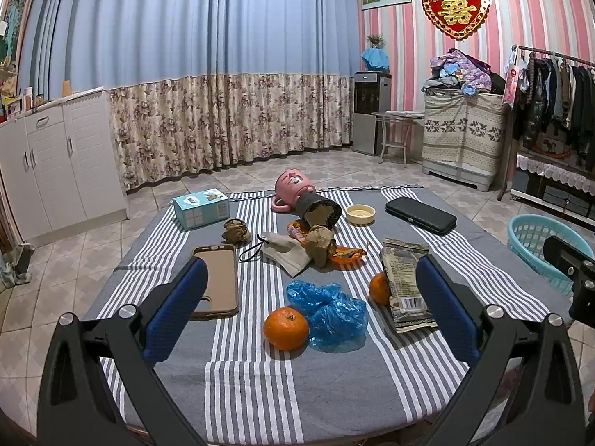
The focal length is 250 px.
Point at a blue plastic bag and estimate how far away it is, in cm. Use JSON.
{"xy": [334, 316], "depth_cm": 24.1}
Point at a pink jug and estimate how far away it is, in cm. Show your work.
Location: (293, 183)
Opposite edges: (271, 205), (305, 176)
Apparent size = √((305 − 271)² + (205 − 176)²) = 45 px
Actual size ≈ 10.2 cm
Depth = focal length × actual size ÷ apparent size = 250 × 10.2 ÷ 45 = 56.7 cm
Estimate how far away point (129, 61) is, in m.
1.589
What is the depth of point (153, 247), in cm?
38.8
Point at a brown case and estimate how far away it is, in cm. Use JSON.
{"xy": [220, 294], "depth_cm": 30.6}
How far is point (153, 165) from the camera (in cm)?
203.3
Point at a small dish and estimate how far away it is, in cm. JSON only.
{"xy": [359, 214], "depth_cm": 52.0}
